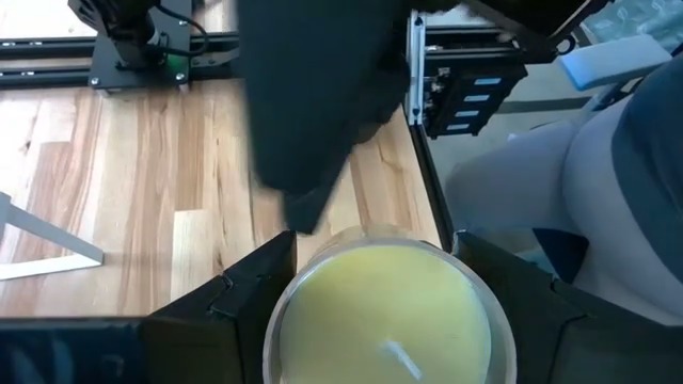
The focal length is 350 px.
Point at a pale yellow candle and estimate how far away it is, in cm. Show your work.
Location: (385, 324)
Edges: (284, 315), (486, 315)
Size in the image = 486 - 284 = 202 px
Real size ≈ 4.1 cm
Distance from the camera = focal length * real size / size in the image = 350 * 4.1 / 202 = 7.1 cm
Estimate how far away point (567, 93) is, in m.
1.941
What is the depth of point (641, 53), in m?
0.637
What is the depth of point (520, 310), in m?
0.075
